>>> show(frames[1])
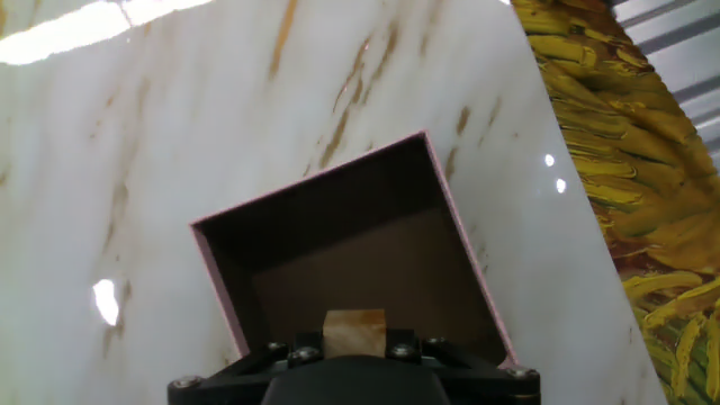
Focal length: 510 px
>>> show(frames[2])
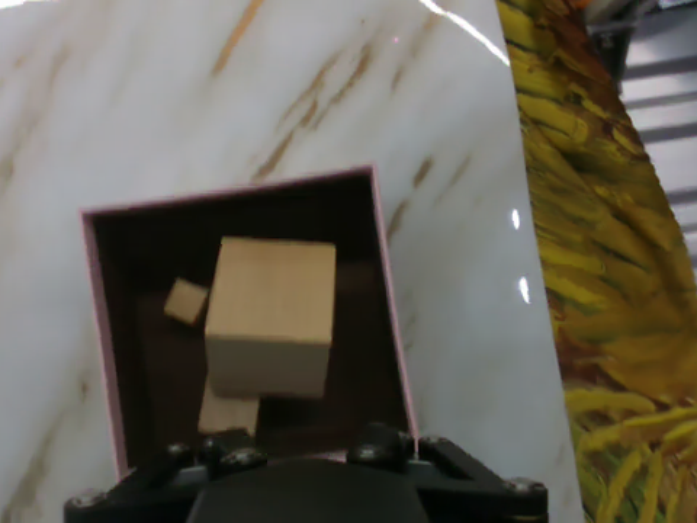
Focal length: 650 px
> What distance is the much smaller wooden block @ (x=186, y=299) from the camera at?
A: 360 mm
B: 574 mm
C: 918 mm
A
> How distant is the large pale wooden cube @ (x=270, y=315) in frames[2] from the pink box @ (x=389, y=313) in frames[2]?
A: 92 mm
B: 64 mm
B
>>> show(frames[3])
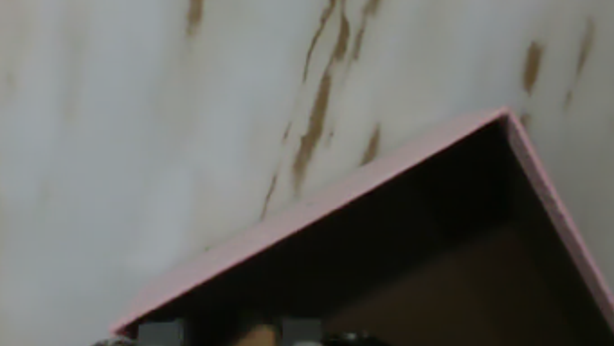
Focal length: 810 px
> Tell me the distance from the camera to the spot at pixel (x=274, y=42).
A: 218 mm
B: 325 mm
B
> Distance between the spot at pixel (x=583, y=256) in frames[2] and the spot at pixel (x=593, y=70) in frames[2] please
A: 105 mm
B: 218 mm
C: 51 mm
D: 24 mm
A
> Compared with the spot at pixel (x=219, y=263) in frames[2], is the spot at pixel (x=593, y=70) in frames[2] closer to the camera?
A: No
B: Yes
A
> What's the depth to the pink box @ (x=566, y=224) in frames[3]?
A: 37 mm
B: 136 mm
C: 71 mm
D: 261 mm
D
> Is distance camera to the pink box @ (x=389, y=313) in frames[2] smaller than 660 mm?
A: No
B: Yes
B
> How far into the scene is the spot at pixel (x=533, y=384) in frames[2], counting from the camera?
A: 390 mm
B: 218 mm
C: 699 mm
A
